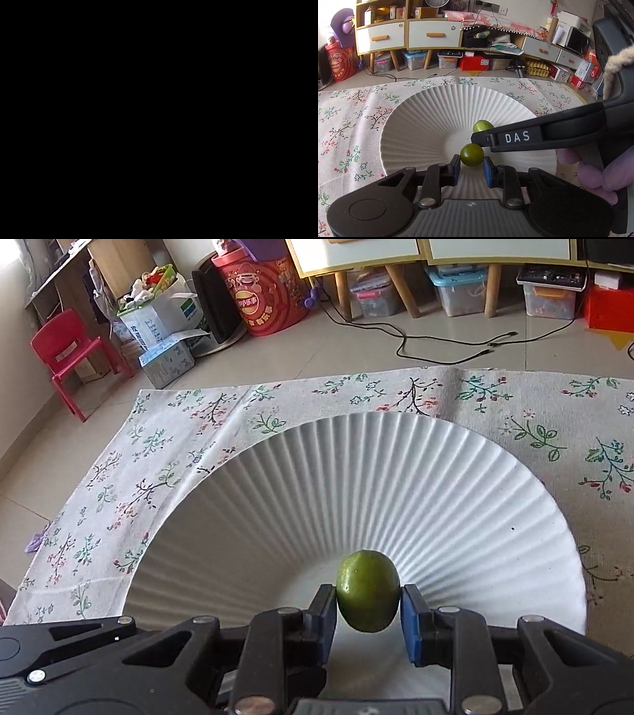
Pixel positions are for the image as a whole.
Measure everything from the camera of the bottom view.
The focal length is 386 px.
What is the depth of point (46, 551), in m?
0.30
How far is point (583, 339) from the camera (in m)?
0.81
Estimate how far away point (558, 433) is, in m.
0.22
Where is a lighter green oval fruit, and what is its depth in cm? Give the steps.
Location: (368, 591)
Edges: (368, 550), (368, 633)
Span in pixels = 633 - 550 = 83 px
Actual span ~ 3.0 cm
Distance from the camera = focal length * actual span / span in pixels = 386 * 3.0 / 83 = 14.0 cm
